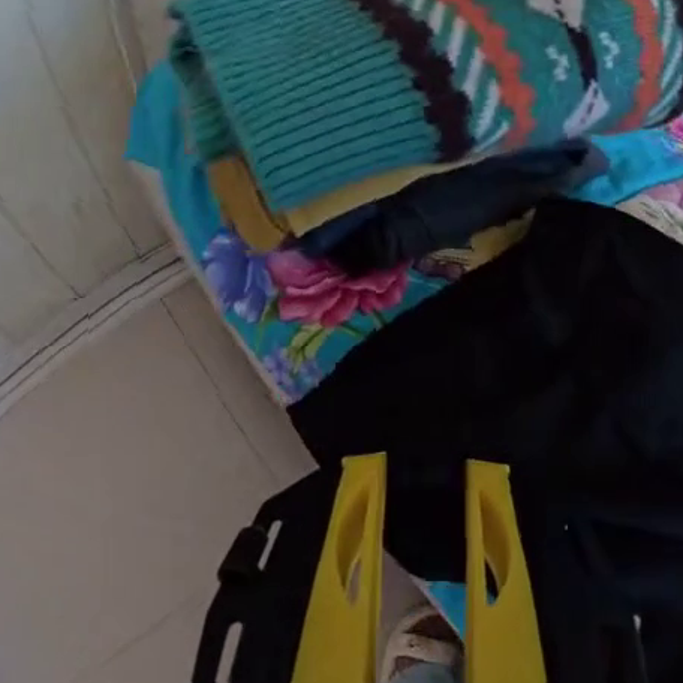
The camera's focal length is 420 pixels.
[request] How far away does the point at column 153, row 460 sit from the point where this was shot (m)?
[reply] Around 0.975 m.
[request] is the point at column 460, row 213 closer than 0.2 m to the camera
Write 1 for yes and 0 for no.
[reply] 0
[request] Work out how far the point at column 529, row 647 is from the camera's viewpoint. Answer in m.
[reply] 0.054 m or so.
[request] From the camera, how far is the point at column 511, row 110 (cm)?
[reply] I'd estimate 23.2 cm.
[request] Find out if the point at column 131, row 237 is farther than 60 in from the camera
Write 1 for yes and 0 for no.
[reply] 0
